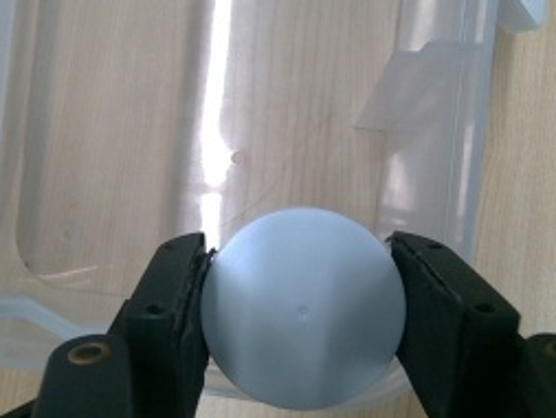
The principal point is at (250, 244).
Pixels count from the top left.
[request] Please state where the pale grey ball is relative to the camera as three numbers (x, y, z) in centimeters, using axes x right, y up, z forward.
[reply] (0.9, -1.3, 8.5)
